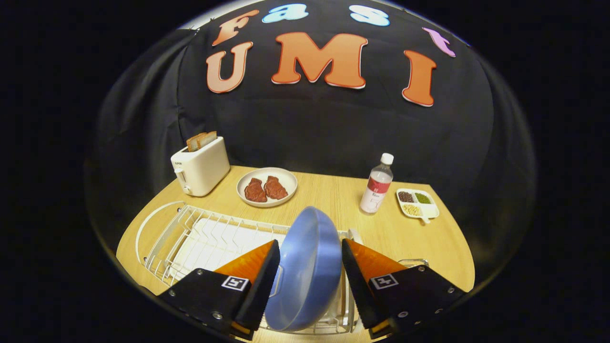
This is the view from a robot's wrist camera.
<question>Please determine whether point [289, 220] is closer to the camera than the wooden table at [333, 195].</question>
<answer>Yes</answer>
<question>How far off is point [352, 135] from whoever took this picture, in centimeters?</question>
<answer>56.2 cm</answer>
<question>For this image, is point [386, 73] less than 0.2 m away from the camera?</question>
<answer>No</answer>
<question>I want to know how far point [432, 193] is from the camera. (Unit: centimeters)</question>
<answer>48.6 cm</answer>
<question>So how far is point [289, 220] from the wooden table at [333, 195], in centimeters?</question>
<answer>16.6 cm</answer>
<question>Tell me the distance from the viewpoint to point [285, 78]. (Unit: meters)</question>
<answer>0.469 m</answer>
